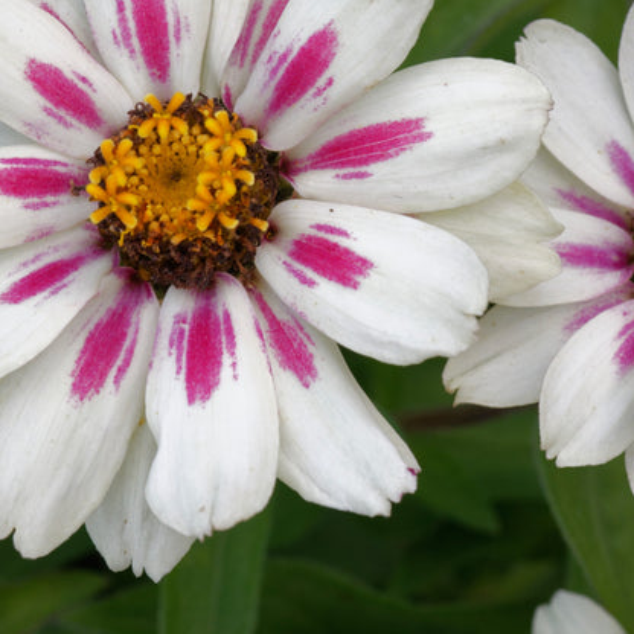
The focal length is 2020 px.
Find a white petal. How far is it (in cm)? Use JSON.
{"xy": [66, 419], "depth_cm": 16.1}
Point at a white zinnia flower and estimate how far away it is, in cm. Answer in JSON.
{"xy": [176, 191], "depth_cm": 16.7}
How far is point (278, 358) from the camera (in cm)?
16.1
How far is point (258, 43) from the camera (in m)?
0.17
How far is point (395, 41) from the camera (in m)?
0.16
